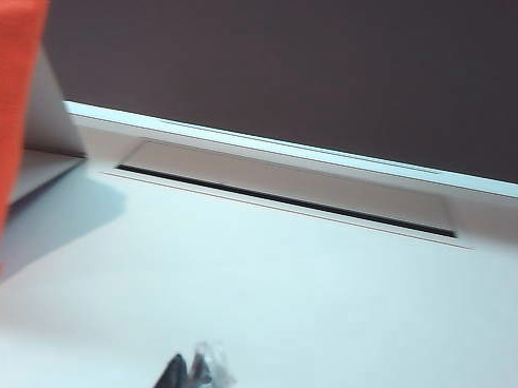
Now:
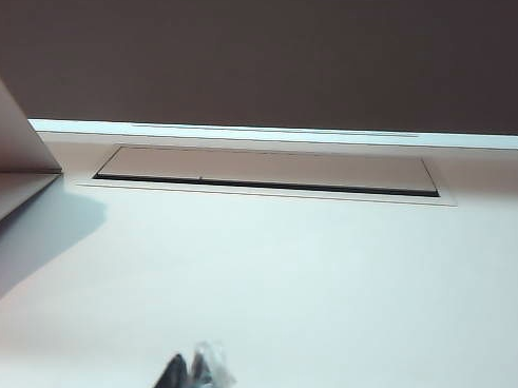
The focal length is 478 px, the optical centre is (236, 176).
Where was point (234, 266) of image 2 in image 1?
[248, 277]
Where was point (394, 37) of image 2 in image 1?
[432, 73]
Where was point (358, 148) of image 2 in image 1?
[379, 177]
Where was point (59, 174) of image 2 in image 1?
[84, 159]
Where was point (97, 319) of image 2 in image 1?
[108, 310]
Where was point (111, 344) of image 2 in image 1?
[120, 336]
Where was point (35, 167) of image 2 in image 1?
[62, 148]
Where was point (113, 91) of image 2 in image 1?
[145, 84]
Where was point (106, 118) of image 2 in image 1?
[134, 110]
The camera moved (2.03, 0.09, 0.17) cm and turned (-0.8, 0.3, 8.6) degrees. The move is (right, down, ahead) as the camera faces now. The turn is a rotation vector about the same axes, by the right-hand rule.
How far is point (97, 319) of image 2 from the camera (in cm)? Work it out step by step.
In image 1: (108, 310)
Lens distortion: small
Without the rotation = (108, 310) rotated by (0.8, -0.3, -8.6) degrees = (127, 321)
Disparity in x = 127 - 97 = 30 px
Pixels from centre = 127 - 236 = -109 px
Depth = (focal length · move right - pixels from centre · move ahead) / disparity = (478 · 2.03 - (-109) · 0.17) / 30 = (970.34 - (-18.53)) / 30 = 988.87 / 30 = 33.0 cm
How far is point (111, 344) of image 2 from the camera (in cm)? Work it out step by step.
In image 1: (120, 336)
Lens distortion: small
Without the rotation = (120, 336) rotated by (0.8, -0.3, -8.6) degrees = (143, 344)
Disparity in x = 143 - 111 = 32 px
Pixels from centre = 143 - 236 = -93 px
Depth = (focal length · move right - pixels from centre · move ahead) / disparity = (478 · 2.03 - (-93) · 0.17) / 32 = (970.34 - (-15.81)) / 32 = 986.15 / 32 = 30.8 cm
